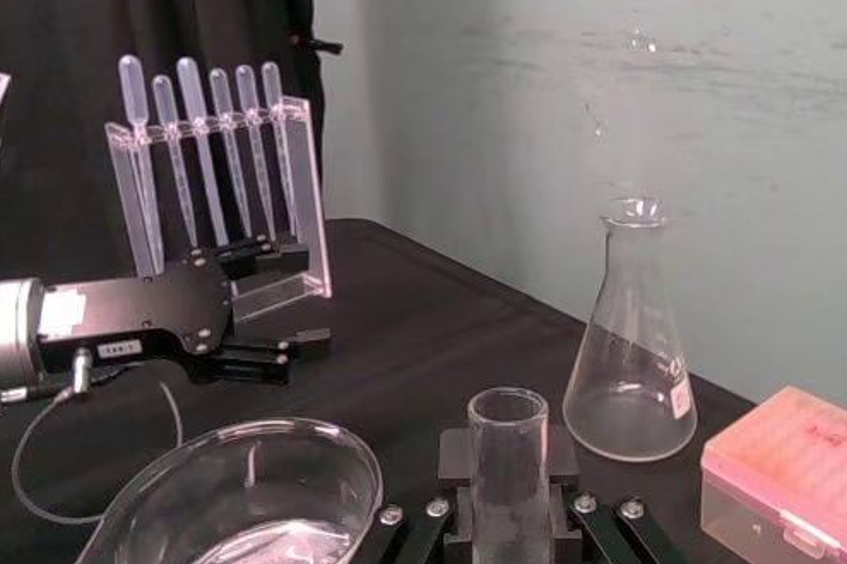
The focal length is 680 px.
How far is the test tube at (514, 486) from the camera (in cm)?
15.0
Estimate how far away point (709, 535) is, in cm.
35.9
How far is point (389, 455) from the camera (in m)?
0.434
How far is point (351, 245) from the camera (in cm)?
78.4
